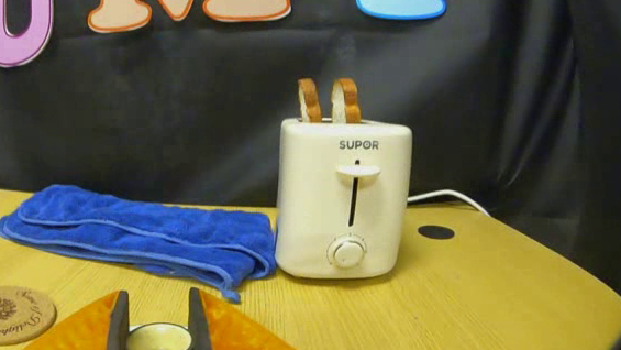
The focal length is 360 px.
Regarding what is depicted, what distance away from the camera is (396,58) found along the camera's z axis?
59.4cm

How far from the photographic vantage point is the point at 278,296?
333mm

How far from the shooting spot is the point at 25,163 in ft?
1.809

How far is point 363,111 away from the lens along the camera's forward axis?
61.0 centimetres

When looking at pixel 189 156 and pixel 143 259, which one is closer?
pixel 143 259

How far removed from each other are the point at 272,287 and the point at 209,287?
0.064 metres

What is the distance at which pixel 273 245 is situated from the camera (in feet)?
1.312

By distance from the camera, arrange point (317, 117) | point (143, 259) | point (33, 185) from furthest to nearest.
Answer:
point (33, 185) > point (317, 117) > point (143, 259)

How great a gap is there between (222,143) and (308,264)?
0.348 meters

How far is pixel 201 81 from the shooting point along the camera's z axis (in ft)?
1.898

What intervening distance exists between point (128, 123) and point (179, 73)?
146 millimetres

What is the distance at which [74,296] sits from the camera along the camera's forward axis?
0.826 feet

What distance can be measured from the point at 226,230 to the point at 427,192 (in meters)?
0.397

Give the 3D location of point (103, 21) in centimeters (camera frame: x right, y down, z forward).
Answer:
(-35.8, -32.6, 51.0)

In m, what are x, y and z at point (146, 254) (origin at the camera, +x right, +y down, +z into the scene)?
(-0.162, 0.097, 0.328)

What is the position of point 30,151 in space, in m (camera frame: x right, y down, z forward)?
(-0.558, -0.047, 0.548)

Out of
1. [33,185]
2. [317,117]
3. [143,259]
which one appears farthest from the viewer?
[33,185]

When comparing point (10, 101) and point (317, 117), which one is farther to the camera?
point (10, 101)

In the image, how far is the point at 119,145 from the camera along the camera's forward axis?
58.2cm

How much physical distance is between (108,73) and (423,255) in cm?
62.2

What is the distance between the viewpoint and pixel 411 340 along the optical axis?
10.46 inches

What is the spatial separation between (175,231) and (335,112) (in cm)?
27.6

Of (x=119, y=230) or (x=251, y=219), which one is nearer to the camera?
(x=119, y=230)
